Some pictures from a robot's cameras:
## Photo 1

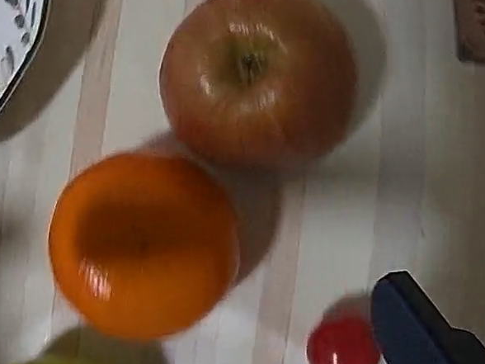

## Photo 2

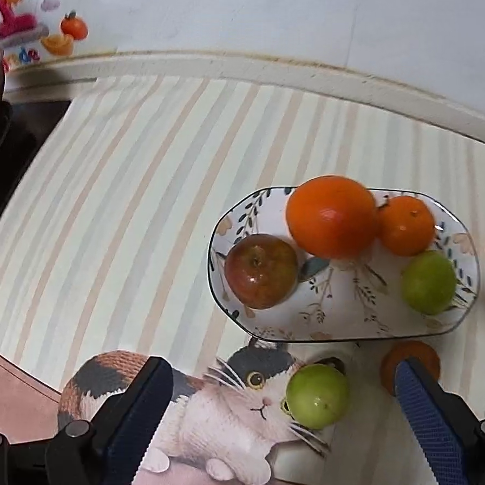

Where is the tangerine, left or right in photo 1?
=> left
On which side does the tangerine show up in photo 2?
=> right
